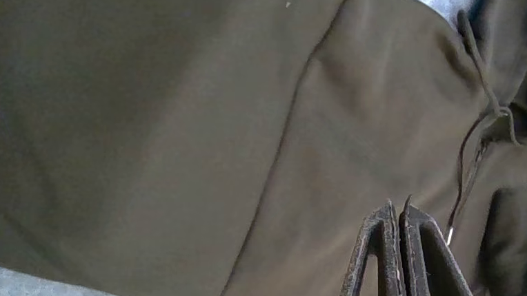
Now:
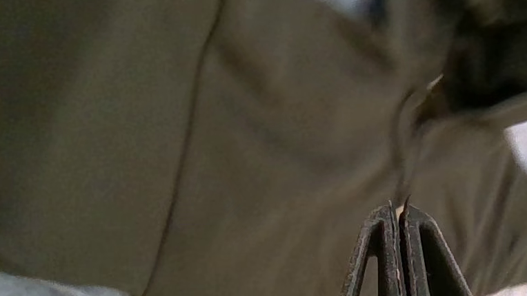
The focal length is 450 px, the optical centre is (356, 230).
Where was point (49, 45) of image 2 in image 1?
[160, 44]
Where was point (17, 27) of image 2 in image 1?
[129, 21]
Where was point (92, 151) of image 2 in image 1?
[186, 163]
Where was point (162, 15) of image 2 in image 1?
[277, 20]
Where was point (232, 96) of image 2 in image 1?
[326, 109]
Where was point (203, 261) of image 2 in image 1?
[270, 279]
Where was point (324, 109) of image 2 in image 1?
[406, 127]
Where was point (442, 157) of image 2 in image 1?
[497, 179]
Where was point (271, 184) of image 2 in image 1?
[345, 203]
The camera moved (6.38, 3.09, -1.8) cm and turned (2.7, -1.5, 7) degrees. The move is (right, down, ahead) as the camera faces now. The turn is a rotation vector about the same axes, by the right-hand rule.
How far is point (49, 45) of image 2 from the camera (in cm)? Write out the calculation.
Match in image 1: (160, 44)
Lens distortion: small
Corrected for the turn = (160, 44) rotated by (-2.7, 1.5, -7) degrees = (158, 94)
Disparity in x = 158 - 49 = 109 px
Pixels from centre = 158 - 356 = -198 px
Depth = (focal length * move right - pixels from centre * move ahead) / disparity = (450 * 6.38 - (-198) * (-1.8)) / 109 = (2871 - 356.4) / 109 = 2514.6 / 109 = 23.1 cm
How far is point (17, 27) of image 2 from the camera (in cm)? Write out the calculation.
Match in image 1: (129, 21)
Lens distortion: small
Corrected for the turn = (129, 21) rotated by (-2.7, 1.5, -7) degrees = (126, 76)
Disparity in x = 126 - 17 = 109 px
Pixels from centre = 126 - 356 = -230 px
Depth = (focal length * move right - pixels from centre * move ahead) / disparity = (450 * 6.38 - (-230) * (-1.8)) / 109 = (2871 - 414) / 109 = 2457 / 109 = 22.5 cm
